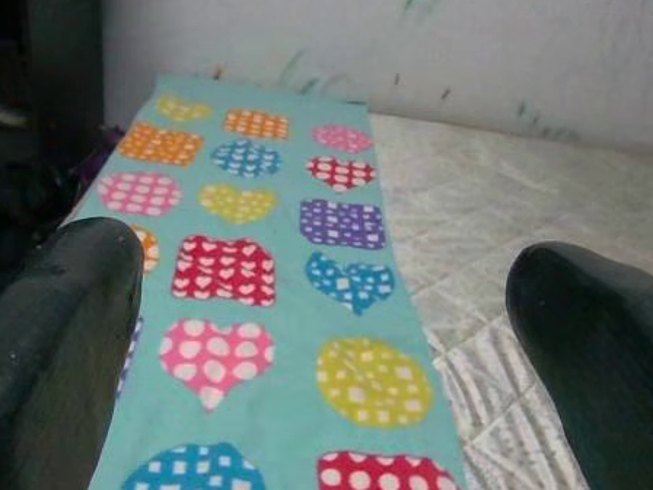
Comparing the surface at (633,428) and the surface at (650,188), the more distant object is the surface at (650,188).
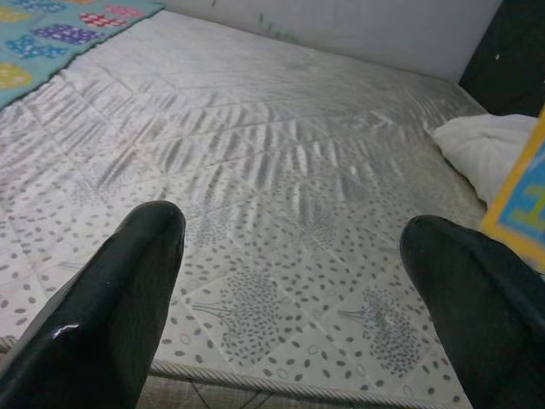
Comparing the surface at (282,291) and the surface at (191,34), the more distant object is the surface at (191,34).
